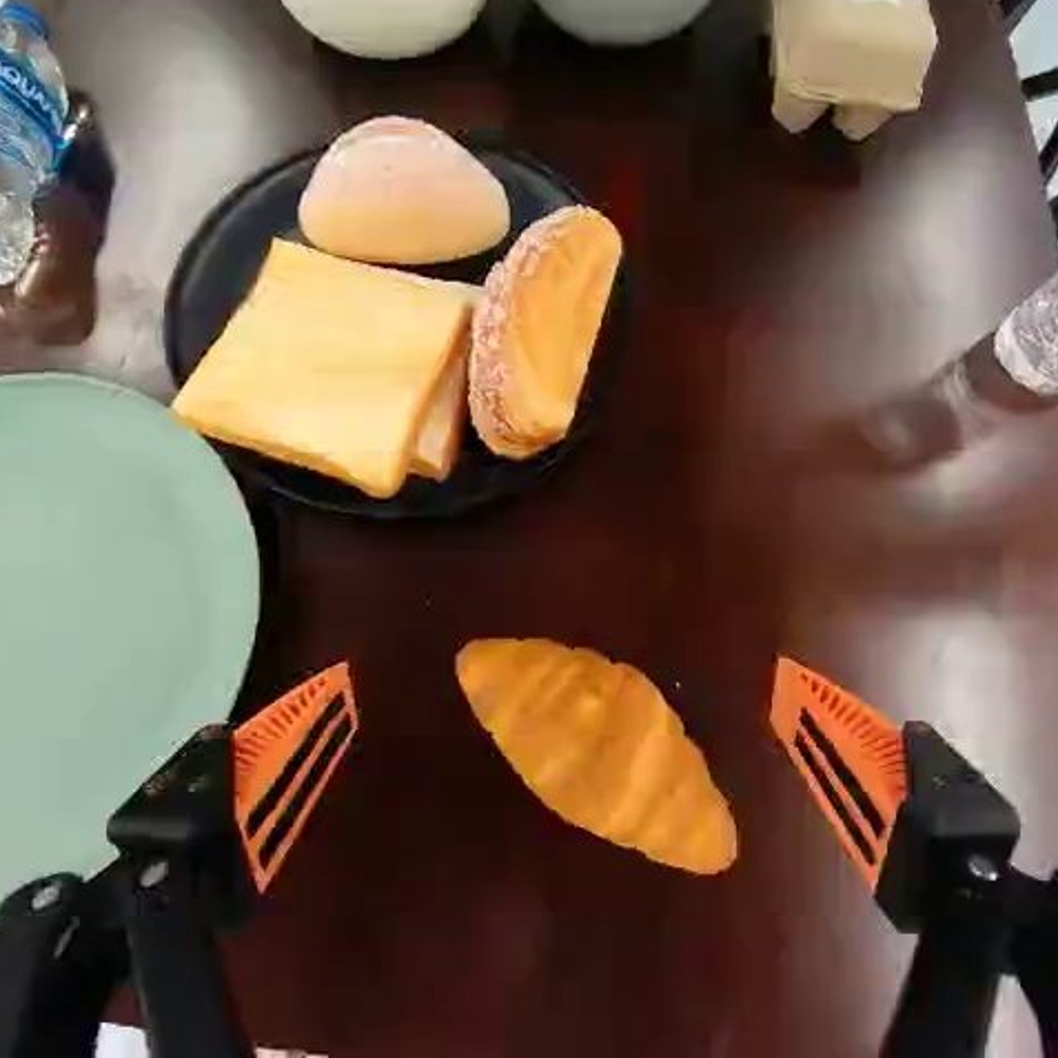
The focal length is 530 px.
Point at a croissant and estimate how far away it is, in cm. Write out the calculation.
Pixel: (582, 726)
Edge pixels: (520, 641), (692, 870)
Span in pixels = sqrt((692 - 520)^2 + (870 - 641)^2) = 286 px
Actual span: about 11.7 cm
Depth = focal length * actual span / span in pixels = 530 * 11.7 / 286 = 21.7 cm
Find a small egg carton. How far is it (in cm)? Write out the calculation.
Pixel: (855, 54)
Edge pixels: (770, 66), (928, 66)
Span in pixels = 928 - 770 = 158 px
Actual span: about 9.6 cm
Depth = focal length * actual span / span in pixels = 530 * 9.6 / 158 = 32.2 cm
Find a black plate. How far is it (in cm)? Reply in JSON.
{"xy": [218, 269], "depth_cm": 30.2}
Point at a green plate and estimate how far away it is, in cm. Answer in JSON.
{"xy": [45, 564], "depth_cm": 25.6}
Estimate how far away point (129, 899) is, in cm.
9.8
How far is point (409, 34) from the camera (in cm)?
33.9
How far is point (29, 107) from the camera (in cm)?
29.4
